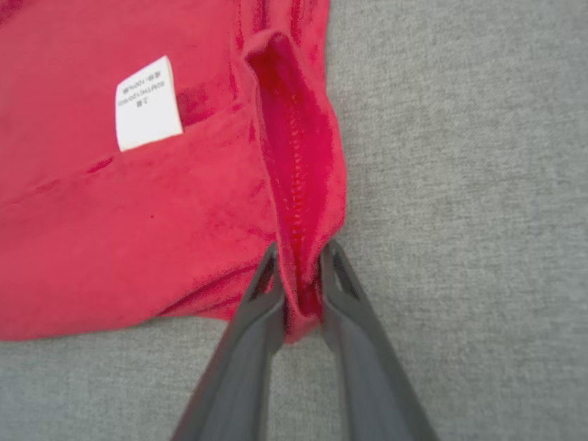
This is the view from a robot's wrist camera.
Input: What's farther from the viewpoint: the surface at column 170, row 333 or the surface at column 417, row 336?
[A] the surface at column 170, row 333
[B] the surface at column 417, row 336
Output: A
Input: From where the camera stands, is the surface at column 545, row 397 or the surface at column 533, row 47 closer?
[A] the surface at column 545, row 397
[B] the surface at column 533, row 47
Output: A
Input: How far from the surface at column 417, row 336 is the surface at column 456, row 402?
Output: 19 mm.
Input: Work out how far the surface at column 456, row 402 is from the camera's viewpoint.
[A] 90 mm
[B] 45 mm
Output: A
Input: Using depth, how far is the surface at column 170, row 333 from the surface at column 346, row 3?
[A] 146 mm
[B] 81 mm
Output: A
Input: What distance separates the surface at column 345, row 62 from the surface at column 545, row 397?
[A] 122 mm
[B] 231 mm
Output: A
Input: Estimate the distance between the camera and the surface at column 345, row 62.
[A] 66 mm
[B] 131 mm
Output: B
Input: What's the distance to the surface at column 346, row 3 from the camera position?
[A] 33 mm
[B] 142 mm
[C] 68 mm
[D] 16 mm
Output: B
